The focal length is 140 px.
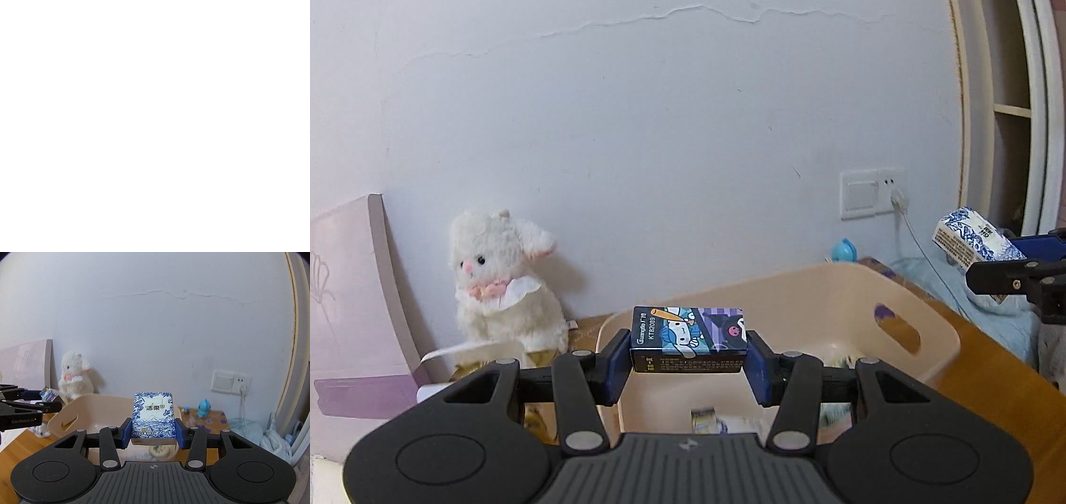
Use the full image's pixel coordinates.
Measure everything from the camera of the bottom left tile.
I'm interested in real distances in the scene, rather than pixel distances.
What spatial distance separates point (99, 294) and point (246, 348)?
63.6cm

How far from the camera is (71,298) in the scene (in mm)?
492

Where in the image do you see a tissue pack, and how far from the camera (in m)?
(153, 419), 0.134 m

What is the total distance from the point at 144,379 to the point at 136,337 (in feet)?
0.565

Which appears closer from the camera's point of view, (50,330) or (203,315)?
(203,315)

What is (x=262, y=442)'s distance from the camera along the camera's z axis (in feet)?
1.399

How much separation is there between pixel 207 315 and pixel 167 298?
0.522ft

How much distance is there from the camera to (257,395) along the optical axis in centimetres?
53.0

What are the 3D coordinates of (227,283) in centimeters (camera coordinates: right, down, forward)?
(27.2, -39.4, 38.6)

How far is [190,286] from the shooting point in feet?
1.383

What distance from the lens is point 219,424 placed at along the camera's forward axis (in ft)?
1.601

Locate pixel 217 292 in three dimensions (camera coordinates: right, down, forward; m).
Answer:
(0.230, -0.350, 0.411)

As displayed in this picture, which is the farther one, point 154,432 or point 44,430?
point 44,430

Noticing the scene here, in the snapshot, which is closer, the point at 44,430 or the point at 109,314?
the point at 44,430

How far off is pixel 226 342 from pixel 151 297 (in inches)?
12.96

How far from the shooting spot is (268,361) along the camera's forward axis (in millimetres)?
468

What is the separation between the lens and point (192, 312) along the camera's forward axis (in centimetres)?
46.1

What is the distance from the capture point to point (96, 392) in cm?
65.3
